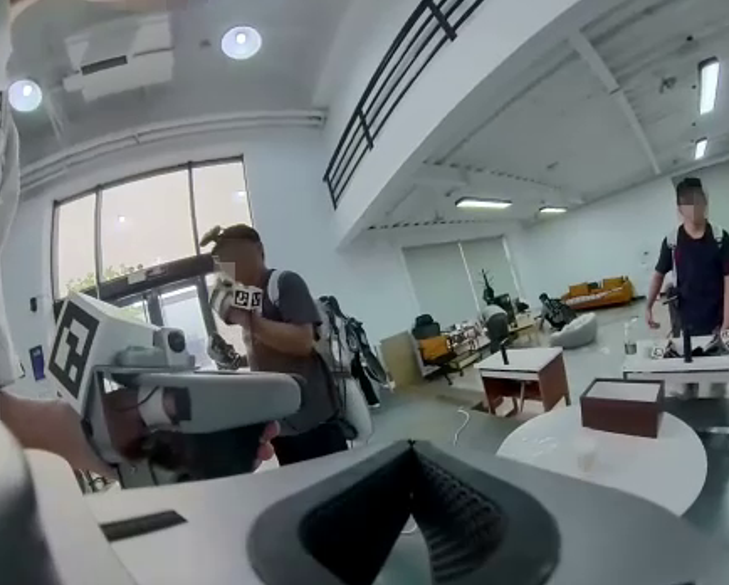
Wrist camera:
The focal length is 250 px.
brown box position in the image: (622, 407)
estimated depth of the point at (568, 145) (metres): 2.41
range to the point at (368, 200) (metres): 2.91
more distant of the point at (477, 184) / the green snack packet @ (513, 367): not visible
